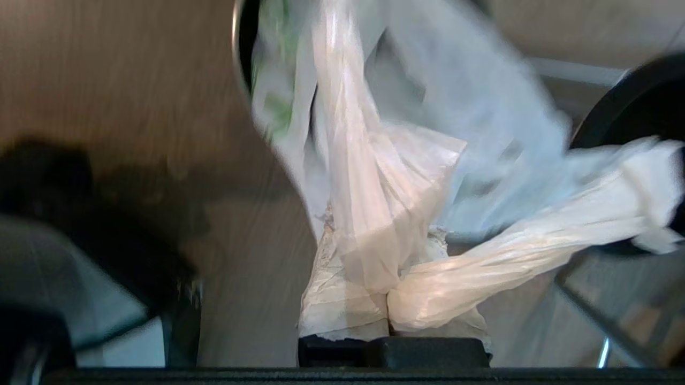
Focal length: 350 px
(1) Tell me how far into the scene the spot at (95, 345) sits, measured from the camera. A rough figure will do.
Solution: Approximately 379 millimetres.
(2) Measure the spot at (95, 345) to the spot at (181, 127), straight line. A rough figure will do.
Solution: Approximately 324 millimetres.
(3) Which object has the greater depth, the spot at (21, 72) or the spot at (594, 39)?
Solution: The spot at (594, 39).
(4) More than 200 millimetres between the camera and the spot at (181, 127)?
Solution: Yes.
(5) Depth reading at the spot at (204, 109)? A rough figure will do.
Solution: Approximately 546 millimetres.
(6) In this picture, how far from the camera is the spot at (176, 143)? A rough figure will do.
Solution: Approximately 557 millimetres.
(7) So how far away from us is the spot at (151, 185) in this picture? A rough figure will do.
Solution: Approximately 573 millimetres.
